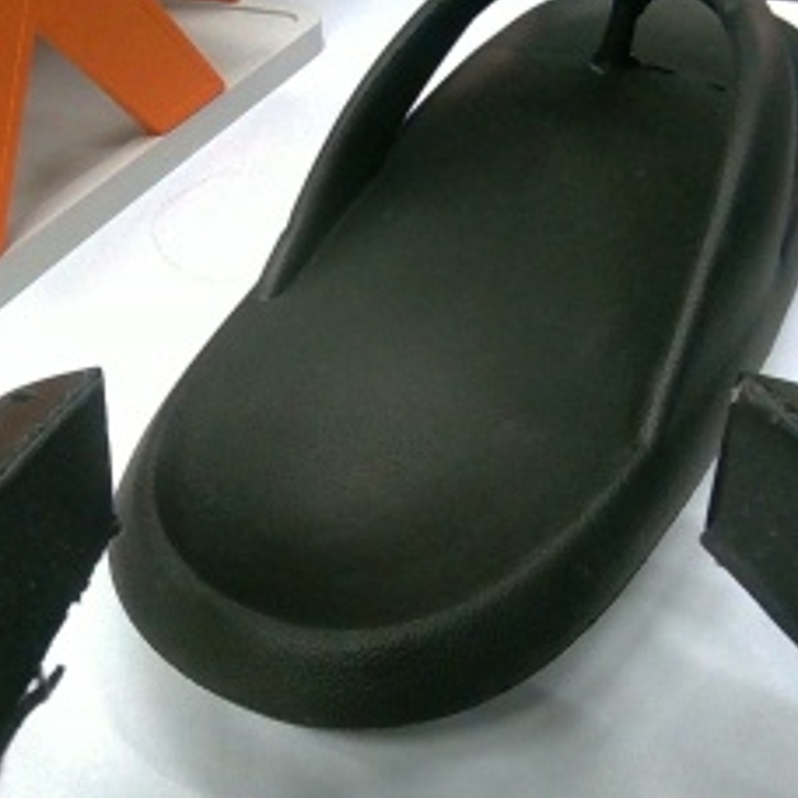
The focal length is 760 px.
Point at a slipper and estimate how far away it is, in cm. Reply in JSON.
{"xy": [421, 460], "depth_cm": 12.9}
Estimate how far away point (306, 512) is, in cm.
12.3
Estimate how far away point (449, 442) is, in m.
0.13
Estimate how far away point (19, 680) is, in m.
0.08
